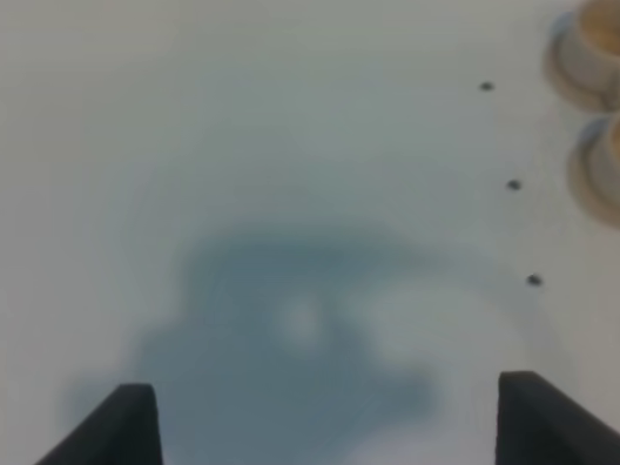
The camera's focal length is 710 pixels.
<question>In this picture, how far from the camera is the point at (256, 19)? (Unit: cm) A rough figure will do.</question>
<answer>48cm.</answer>
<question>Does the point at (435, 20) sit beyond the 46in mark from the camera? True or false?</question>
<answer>False.</answer>
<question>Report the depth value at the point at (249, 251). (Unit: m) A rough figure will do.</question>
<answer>0.41m.</answer>
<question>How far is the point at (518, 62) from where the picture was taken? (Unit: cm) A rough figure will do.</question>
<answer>46cm.</answer>
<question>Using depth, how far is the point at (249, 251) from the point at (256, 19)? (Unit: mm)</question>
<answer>170mm.</answer>
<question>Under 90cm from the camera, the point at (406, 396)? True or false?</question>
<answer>True.</answer>
